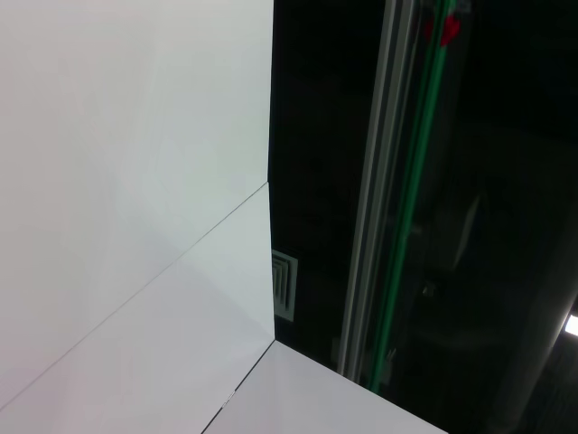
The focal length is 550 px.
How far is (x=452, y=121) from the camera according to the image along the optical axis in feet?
8.022

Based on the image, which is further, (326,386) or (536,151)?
(536,151)

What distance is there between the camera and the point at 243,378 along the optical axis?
108.2 centimetres

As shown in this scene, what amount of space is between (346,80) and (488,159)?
0.723 m

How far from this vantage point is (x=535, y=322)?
2.688m

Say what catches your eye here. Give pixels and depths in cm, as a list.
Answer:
- white wall (135, 180): 63.9 cm

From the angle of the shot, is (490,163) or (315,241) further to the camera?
(315,241)

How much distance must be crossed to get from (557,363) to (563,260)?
575mm

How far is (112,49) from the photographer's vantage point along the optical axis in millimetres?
551

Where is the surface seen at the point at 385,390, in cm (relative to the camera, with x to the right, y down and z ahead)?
(61.6, 103.2, 334.9)

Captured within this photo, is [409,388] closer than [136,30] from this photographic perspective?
No

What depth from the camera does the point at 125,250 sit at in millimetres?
661

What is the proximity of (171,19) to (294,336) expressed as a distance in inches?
118.99

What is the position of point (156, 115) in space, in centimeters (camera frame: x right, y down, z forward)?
(-14.6, -12.1, 63.7)

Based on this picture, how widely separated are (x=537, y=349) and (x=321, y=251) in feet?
3.860

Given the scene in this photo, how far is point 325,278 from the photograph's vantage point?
122.52 inches

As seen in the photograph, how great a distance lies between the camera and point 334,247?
2.968m

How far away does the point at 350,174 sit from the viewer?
2.707 metres
